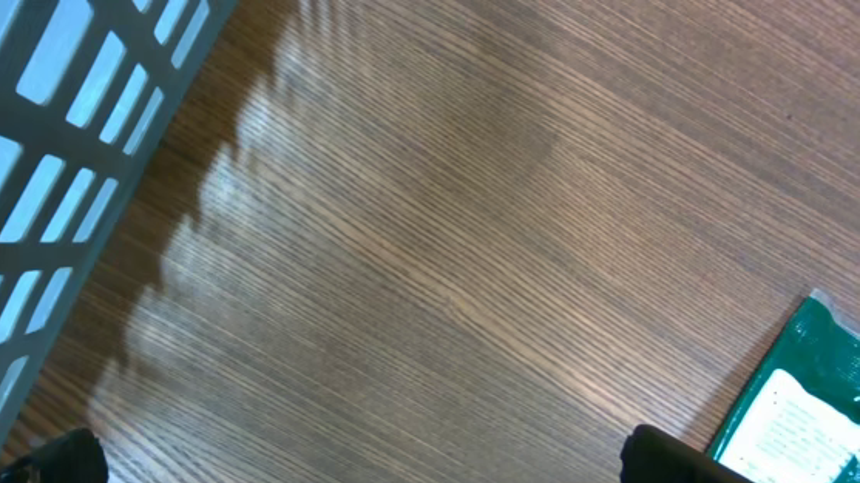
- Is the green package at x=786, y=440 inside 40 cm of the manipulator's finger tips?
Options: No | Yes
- Yes
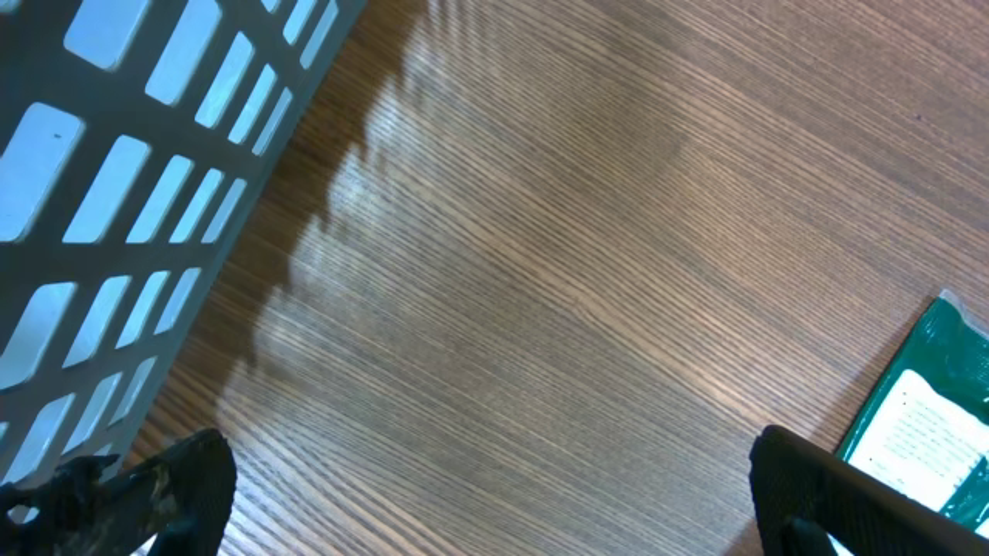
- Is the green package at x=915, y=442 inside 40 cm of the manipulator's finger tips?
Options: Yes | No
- Yes
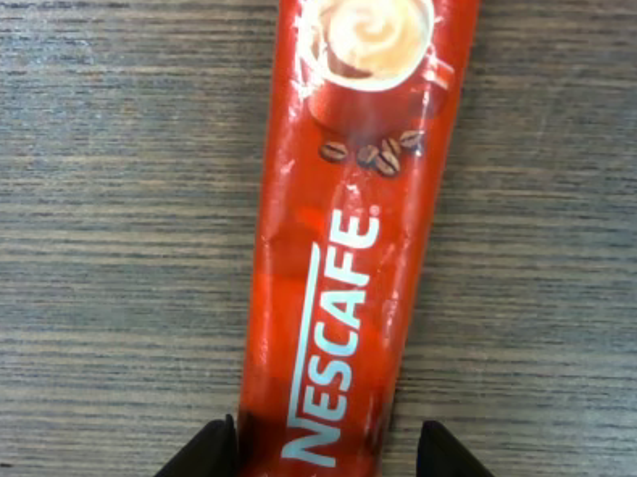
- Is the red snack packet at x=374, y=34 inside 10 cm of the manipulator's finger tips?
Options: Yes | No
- Yes
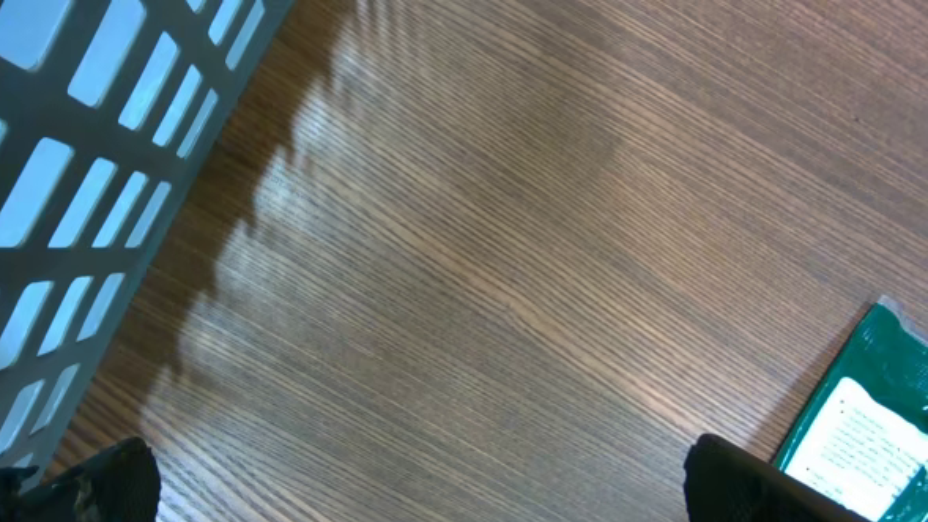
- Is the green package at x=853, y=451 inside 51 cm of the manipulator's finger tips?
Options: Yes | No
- Yes
